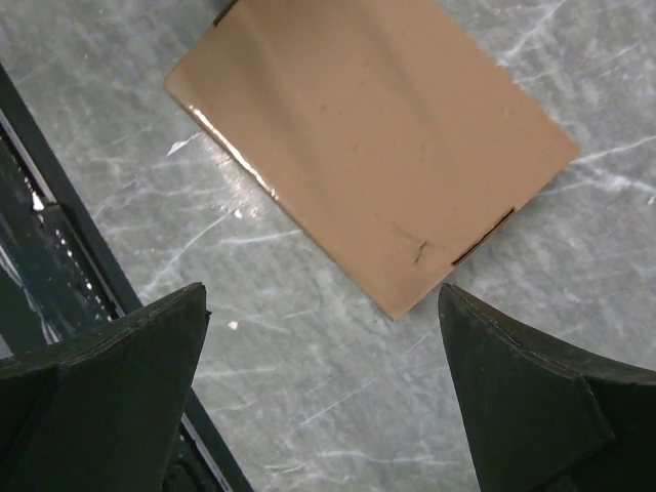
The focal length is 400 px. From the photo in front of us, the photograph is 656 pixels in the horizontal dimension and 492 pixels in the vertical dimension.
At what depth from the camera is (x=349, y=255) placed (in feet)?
0.995

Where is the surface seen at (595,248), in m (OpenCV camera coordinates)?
(0.223, 0.004, 0.343)

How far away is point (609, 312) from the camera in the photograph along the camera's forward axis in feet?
1.134

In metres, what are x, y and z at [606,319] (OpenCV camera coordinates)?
(0.235, 0.066, 0.346)

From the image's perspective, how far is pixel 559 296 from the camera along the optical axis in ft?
1.147

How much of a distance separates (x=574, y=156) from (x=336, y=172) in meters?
0.168

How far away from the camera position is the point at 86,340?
0.091 meters

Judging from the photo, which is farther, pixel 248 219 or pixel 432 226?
pixel 248 219

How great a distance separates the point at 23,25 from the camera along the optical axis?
39.1cm

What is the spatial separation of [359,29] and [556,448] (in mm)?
293

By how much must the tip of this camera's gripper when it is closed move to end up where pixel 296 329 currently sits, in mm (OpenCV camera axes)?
(-31, 63, 232)

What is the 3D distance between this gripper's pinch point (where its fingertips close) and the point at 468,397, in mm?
61

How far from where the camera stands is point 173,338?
4.66 inches

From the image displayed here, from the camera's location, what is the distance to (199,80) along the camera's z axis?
1.011 feet

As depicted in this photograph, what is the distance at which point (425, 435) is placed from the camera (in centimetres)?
37.5

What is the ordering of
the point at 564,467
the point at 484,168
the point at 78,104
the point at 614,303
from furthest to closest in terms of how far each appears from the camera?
the point at 78,104 → the point at 614,303 → the point at 484,168 → the point at 564,467

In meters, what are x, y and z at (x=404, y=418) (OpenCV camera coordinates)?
(0.064, 0.164, 0.376)

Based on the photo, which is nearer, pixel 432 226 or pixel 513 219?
pixel 432 226

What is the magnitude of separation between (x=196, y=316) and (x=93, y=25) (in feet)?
1.266

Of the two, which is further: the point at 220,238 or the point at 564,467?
the point at 220,238

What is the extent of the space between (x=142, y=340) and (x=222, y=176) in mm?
297

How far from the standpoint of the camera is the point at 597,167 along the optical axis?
337 millimetres

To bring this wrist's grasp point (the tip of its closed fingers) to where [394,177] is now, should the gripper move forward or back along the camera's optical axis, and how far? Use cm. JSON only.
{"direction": "forward", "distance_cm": 14.6}

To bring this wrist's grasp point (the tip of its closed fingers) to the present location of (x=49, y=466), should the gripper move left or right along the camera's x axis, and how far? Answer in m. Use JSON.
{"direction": "left", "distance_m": 0.046}

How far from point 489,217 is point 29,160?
442 millimetres

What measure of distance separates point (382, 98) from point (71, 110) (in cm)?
31.2

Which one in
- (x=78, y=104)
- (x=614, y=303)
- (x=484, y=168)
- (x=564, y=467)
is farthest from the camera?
(x=78, y=104)
